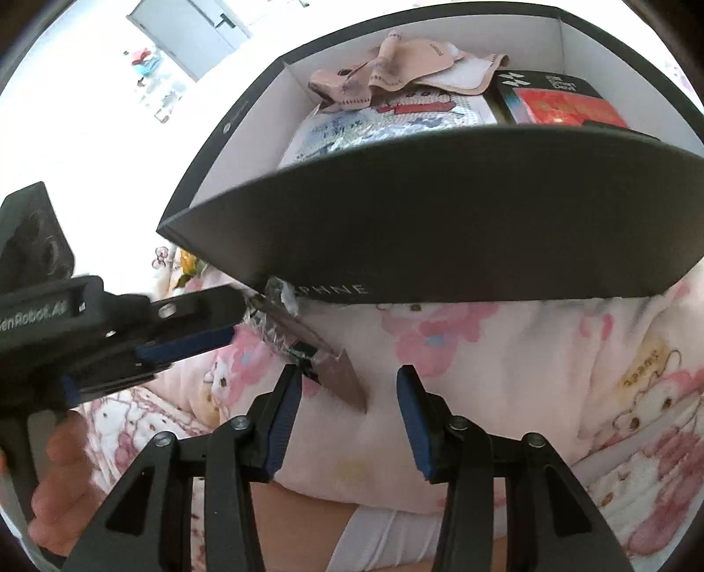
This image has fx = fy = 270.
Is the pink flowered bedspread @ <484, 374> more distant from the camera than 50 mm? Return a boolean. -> True
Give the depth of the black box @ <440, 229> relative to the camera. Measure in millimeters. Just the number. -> 87
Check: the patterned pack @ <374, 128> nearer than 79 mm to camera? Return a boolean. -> False
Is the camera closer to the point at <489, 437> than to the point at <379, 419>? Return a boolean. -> True
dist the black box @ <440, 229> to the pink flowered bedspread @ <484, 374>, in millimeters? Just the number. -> 75
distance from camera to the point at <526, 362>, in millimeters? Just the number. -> 108
